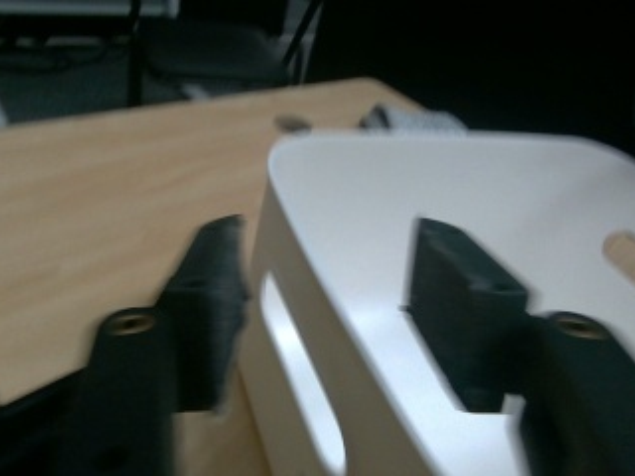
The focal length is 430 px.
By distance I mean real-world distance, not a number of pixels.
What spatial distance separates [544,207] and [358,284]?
138 millimetres

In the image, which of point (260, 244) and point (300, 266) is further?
point (260, 244)

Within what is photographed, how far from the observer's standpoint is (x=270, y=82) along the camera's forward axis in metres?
1.086

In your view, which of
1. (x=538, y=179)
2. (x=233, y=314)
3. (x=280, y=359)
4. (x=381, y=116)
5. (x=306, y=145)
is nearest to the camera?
(x=233, y=314)

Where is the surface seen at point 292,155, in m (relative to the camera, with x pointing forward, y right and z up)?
(0.218, -0.013, 0.042)

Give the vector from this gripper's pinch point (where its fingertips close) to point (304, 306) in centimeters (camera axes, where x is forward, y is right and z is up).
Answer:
(3.4, -0.6, -1.6)

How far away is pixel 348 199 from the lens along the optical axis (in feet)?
0.821

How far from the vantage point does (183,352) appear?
0.074 meters

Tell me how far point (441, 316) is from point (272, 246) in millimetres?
103

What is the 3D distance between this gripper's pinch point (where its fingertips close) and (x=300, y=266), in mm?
37

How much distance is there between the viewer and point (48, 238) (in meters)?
0.304

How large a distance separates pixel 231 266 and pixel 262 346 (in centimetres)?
12.6

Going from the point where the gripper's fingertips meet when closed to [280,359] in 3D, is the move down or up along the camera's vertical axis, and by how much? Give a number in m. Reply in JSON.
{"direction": "down", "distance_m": 0.045}

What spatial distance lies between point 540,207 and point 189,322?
29.0 centimetres

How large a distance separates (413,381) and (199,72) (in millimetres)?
942

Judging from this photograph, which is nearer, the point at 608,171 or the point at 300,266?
the point at 300,266

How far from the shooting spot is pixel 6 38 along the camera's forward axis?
169.5 centimetres

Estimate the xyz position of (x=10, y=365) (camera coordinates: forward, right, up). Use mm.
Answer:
(231, -174, -73)

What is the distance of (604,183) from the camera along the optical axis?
0.301m

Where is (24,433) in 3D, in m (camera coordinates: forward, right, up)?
(0.058, -0.042, -0.028)

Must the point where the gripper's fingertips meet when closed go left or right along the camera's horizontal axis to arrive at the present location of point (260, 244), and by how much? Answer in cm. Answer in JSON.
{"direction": "left", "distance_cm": 2.8}

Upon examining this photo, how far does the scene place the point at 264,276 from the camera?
0.197 m

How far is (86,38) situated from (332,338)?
88.75 inches

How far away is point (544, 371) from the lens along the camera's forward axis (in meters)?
0.066

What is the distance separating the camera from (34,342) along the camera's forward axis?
24.5 centimetres

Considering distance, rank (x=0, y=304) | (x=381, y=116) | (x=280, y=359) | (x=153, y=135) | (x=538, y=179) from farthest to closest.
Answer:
(x=381, y=116) → (x=153, y=135) → (x=538, y=179) → (x=0, y=304) → (x=280, y=359)

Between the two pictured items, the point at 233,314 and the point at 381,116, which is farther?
the point at 381,116
